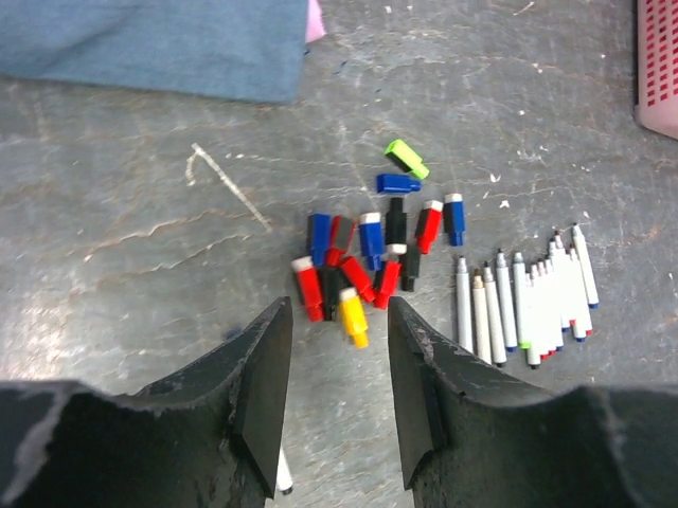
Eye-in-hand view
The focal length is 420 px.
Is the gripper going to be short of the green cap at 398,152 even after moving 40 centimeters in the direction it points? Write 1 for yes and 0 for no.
0
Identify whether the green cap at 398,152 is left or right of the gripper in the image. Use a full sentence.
To center on the green cap at 398,152, the arm must translate right.
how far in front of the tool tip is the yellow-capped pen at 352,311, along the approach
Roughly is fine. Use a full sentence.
Moving straight along its axis, the tool tip reaches the level of the yellow-capped pen at 352,311 after 6 centimeters.
